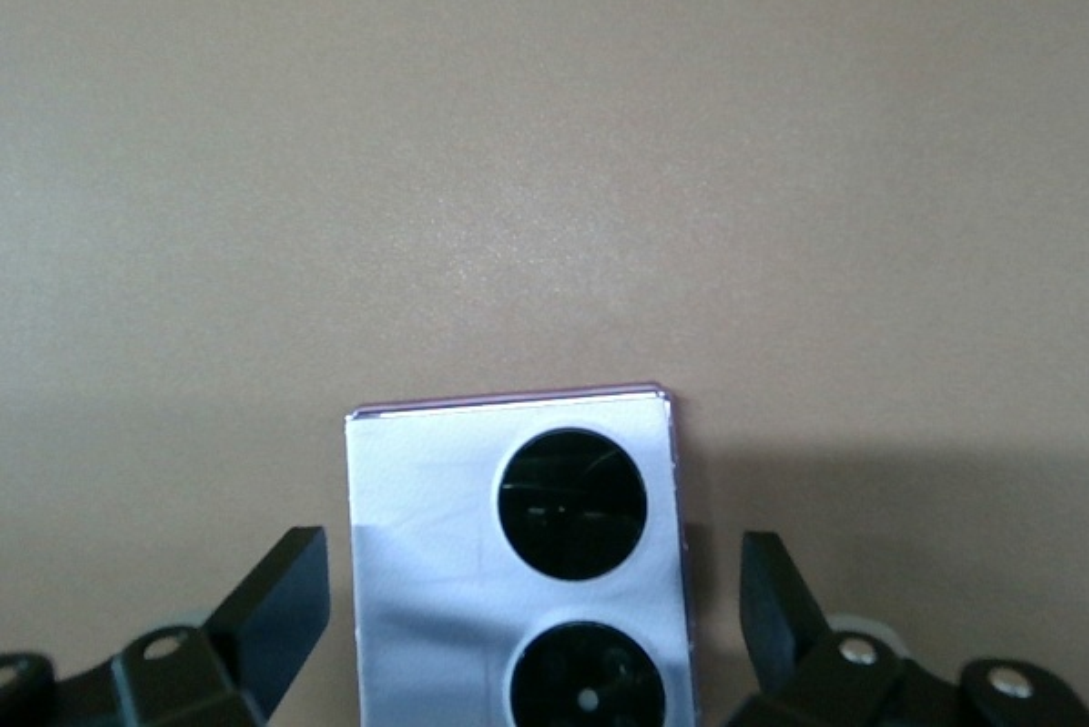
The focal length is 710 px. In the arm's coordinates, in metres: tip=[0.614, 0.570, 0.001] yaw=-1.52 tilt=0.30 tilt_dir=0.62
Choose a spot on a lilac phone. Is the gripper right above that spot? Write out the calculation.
Lilac phone: at (519, 565)
Going straight down, the gripper lands at: (541, 549)
Offset right in the picture ≈ 0.000 m
Offset up in the picture ≈ 0.001 m
Picture right, in the arm's axes = (cos(yaw), sin(yaw)) = (cos(-1.52), sin(-1.52)) = (0.051, -0.999)
Picture up, in the arm's axes = (-sin(yaw), cos(yaw)) = (0.999, 0.051)
Move = offset right * picture right + offset up * picture up = 0.000 * (0.051, -0.999) + 0.001 * (0.999, 0.051) = (0.001, 0.000) m
Target = tip + move = (0.614, 0.570) + (0.001, 0.000) = (0.615, 0.570) m
Distance to move = sqrt(0.001^2 + 0.000^2) = 0.001 m
Lined up (within 0.02 m)? 0.001 < 0.02, so yes
